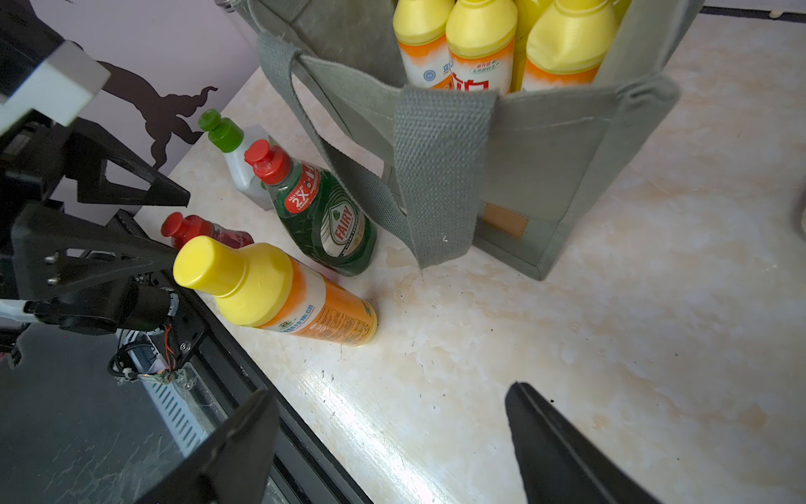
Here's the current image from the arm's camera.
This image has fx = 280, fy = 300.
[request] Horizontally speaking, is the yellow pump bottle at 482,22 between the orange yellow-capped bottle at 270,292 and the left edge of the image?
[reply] no
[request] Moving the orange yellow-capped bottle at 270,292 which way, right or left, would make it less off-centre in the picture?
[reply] right
